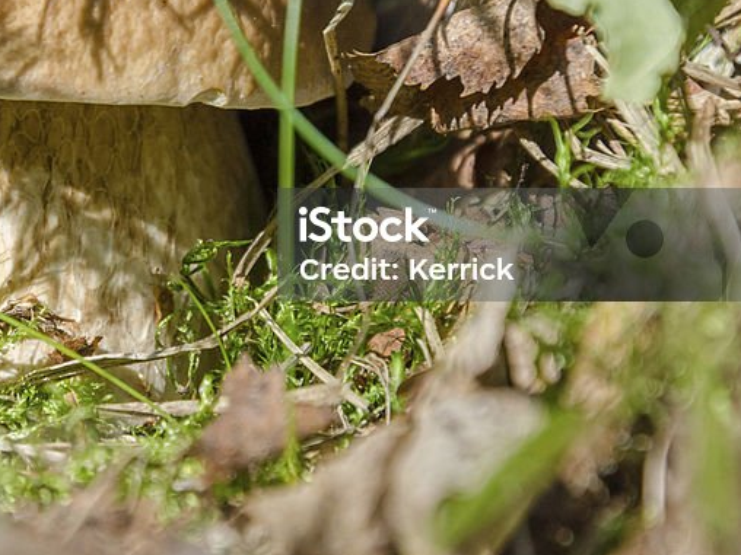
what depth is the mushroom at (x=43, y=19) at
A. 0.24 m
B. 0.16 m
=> A
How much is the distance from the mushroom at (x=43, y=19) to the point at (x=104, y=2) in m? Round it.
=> 0.01 m
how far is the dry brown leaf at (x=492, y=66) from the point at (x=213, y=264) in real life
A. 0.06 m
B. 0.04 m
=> A
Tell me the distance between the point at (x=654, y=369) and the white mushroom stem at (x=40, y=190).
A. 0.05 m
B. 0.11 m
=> B
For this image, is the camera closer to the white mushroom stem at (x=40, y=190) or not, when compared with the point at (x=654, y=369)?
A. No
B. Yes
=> A
